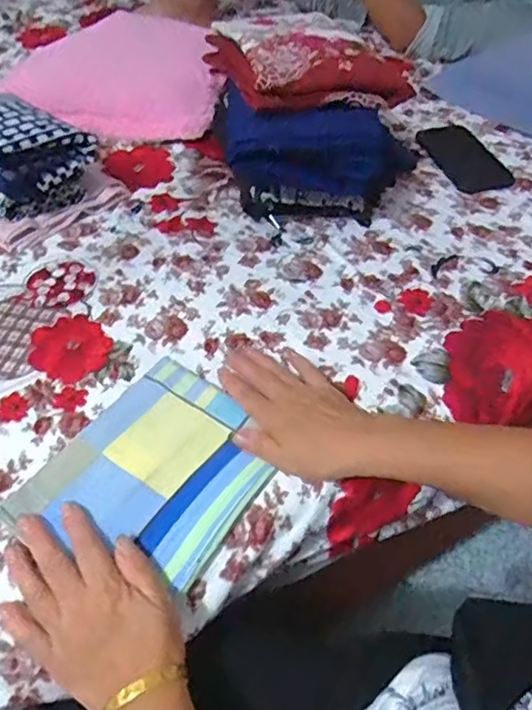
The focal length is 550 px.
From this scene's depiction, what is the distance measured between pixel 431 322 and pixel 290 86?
281 mm

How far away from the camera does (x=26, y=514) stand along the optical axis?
0.407 metres

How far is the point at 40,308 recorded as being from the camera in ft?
1.862

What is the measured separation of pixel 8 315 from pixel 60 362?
0.090m

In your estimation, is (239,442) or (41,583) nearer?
(41,583)

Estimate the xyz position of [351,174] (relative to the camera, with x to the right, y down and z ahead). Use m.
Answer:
(0.091, -0.193, 0.586)

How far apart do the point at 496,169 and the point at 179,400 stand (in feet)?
1.790

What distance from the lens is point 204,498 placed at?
0.435m

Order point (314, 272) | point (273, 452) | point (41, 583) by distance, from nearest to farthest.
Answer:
1. point (41, 583)
2. point (273, 452)
3. point (314, 272)

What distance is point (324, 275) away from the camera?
0.608 metres

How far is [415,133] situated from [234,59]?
0.318 m

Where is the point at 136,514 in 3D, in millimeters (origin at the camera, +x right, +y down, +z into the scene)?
(-99, 121, 417)

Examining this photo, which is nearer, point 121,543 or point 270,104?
point 121,543

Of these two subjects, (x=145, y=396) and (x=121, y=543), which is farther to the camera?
(x=145, y=396)

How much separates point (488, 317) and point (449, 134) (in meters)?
0.370

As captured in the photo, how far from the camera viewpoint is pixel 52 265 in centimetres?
61.4

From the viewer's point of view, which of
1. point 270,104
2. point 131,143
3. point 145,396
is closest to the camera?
point 145,396

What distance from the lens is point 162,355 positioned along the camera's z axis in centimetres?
53.1

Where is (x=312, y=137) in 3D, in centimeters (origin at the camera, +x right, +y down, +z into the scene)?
(4.7, -21.8, 54.9)

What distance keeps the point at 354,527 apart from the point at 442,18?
905 mm

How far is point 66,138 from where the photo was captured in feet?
2.036

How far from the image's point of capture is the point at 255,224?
2.207 feet

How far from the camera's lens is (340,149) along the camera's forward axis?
552mm
